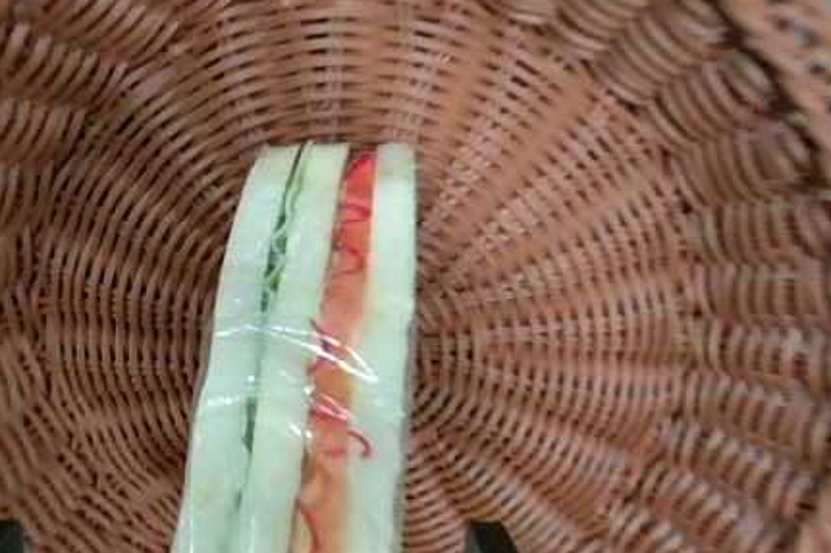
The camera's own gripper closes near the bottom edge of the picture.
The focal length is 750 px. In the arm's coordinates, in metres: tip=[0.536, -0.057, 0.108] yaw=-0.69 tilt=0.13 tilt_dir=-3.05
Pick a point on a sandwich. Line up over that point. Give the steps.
Sandwich: pixel (301, 457)
Going straight down, the gripper lands at: (250, 532)
Gap right in the image ≈ 0.010 m
Gap up in the image ≈ 0.013 m
Image right, in the arm's axes = (cos(yaw), sin(yaw)) = (cos(-0.69), sin(-0.69)) = (0.771, -0.637)
Image up, in the arm's axes = (-sin(yaw), cos(yaw)) = (0.637, 0.771)
Move = gap right × image right + gap up × image up = 0.010 × (0.771, -0.637) + 0.013 × (0.637, 0.771) = (0.016, 0.004) m
Target = tip + move = (0.536, -0.057) + (0.016, 0.004) = (0.552, -0.053) m
Length of the move = √(0.016² + 0.004²) = 0.016 m
Lined up before the move (within 0.02 m)? 0.016 < 0.02, so yes
